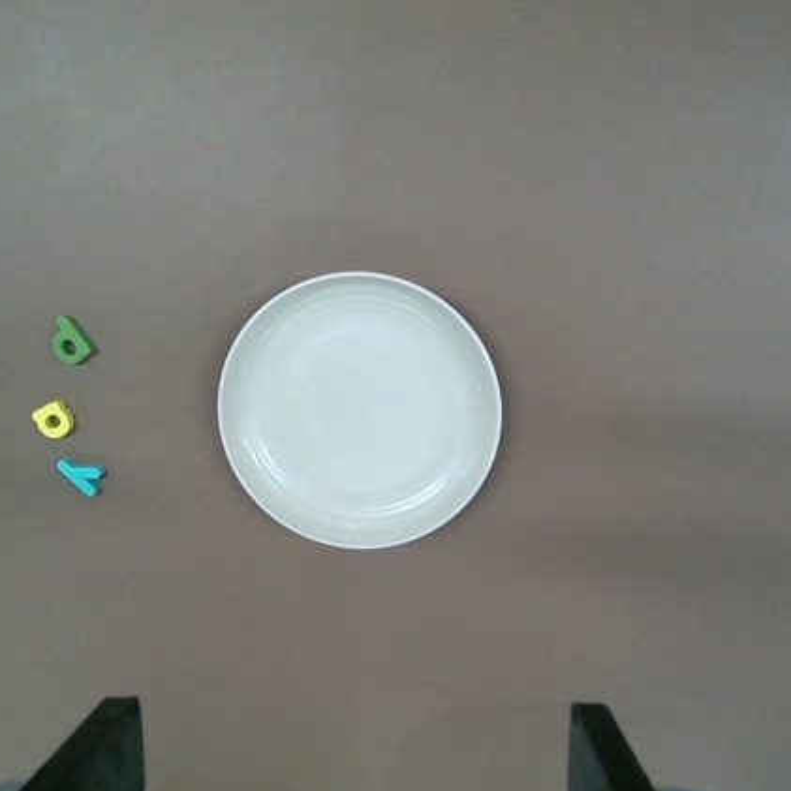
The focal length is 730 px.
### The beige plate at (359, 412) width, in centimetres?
20

